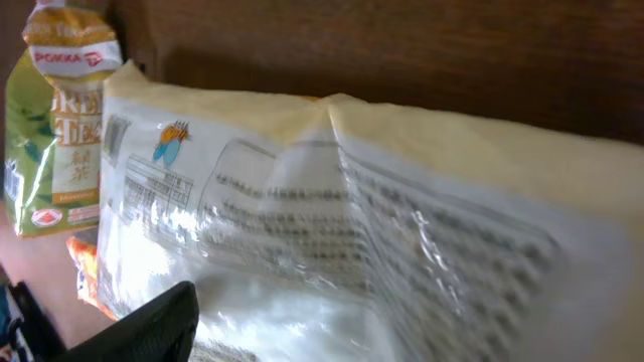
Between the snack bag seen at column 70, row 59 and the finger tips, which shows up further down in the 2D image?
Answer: The finger tips
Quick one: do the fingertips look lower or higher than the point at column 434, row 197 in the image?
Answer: Lower
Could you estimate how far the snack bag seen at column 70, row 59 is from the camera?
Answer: About 181 millimeters
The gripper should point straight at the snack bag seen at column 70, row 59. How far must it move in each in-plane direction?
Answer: 140 millimeters to the left / 57 millimeters up
